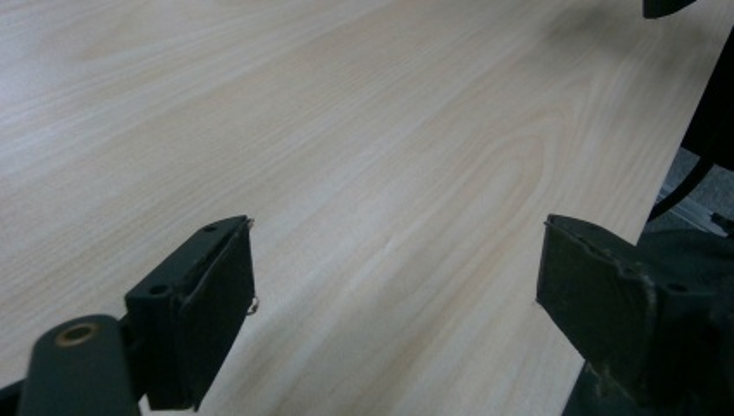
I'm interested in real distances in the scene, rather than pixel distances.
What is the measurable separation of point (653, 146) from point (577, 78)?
6.1 centimetres

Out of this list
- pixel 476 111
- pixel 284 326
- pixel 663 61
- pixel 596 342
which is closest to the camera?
pixel 596 342

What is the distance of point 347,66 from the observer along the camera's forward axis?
203mm

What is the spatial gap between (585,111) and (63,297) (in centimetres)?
26.0

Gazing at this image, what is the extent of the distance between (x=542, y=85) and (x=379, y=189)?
139 mm

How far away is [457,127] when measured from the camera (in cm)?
19.2

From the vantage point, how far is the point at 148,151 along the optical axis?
5.89 inches

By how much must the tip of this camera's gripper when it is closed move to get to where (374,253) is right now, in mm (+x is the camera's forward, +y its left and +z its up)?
(28, 7, -10)

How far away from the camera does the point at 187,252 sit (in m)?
0.076

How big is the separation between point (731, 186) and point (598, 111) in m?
1.027

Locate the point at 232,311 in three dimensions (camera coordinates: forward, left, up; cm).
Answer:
(8.4, 3.0, -2.3)

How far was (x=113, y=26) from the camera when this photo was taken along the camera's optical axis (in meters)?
0.188

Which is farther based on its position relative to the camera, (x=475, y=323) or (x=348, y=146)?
(x=348, y=146)

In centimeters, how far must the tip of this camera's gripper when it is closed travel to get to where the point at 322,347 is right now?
4.4

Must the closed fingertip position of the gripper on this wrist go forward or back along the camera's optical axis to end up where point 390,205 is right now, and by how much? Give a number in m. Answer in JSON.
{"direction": "forward", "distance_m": 0.043}

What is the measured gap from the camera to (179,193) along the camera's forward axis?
14.1 centimetres

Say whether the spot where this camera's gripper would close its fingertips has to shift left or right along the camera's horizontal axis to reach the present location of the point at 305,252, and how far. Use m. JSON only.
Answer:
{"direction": "left", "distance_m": 0.032}

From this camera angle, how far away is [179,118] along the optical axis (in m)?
0.162

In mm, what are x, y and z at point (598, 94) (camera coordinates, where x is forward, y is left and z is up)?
(233, -145, 71)

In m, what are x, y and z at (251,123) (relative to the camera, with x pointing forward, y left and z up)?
(0.168, 0.052, 0.038)

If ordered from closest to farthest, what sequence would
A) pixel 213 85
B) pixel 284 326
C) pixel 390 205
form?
pixel 284 326, pixel 390 205, pixel 213 85

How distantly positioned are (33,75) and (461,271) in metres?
0.198

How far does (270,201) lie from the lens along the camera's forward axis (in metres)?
0.147

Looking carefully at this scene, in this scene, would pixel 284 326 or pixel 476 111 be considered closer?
pixel 284 326

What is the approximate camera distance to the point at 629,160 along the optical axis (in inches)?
7.94

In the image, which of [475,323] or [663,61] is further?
[663,61]

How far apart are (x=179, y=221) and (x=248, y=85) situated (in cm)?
8.0
